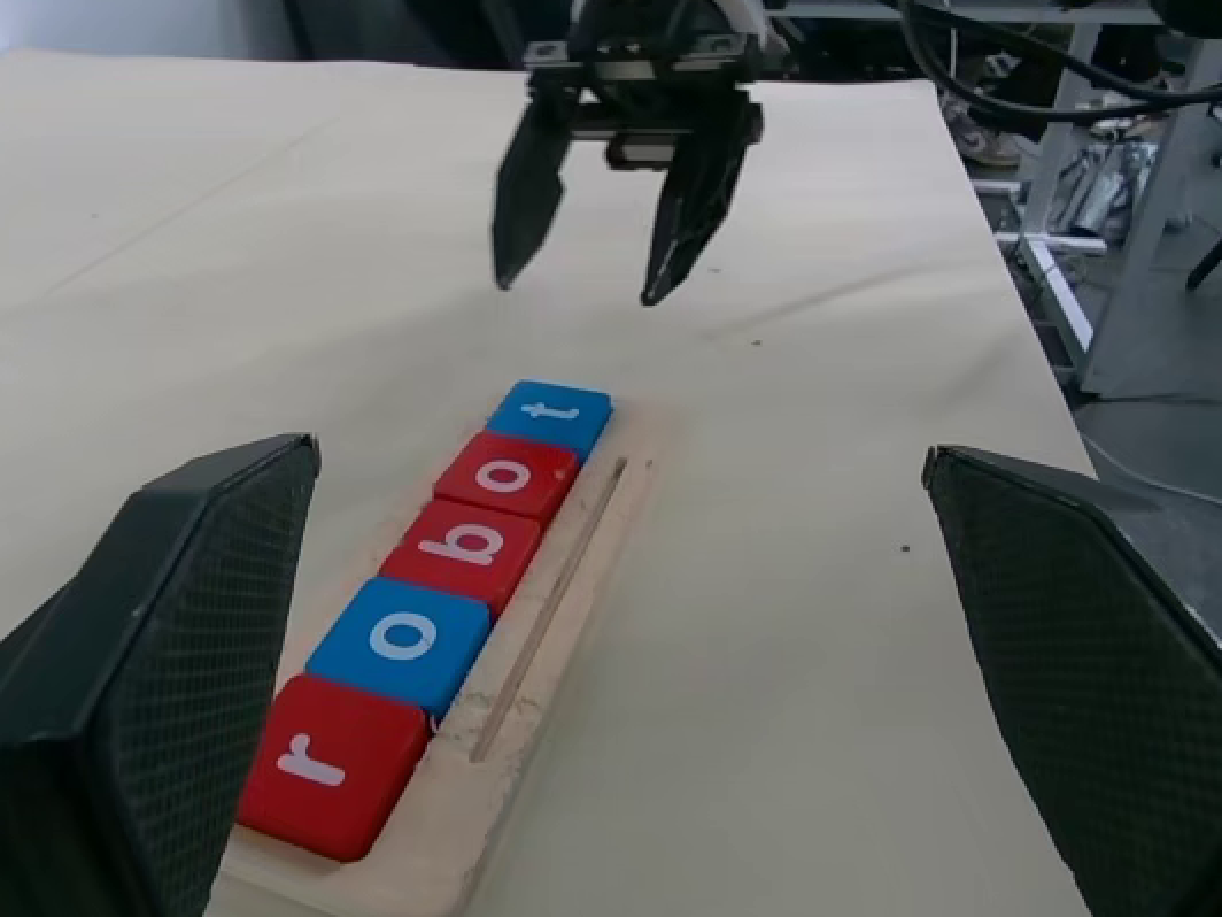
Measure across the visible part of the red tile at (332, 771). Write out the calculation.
Actual span ≈ 3.2 cm
Edges: (308, 848), (359, 691)
Span in the image = sqrt((359 - 308)^2 + (848 - 691)^2) = 165 px
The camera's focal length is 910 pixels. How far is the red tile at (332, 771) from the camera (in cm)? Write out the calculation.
Depth = focal length * actual span / span in the image = 910 * 3.2 / 165 = 17.6 cm
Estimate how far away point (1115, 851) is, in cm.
6.8
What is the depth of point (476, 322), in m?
0.364
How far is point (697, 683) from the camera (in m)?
0.212
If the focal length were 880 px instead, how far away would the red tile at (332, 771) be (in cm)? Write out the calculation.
Depth = focal length * actual span / span in the image = 880 * 3.2 / 165 = 17.1 cm
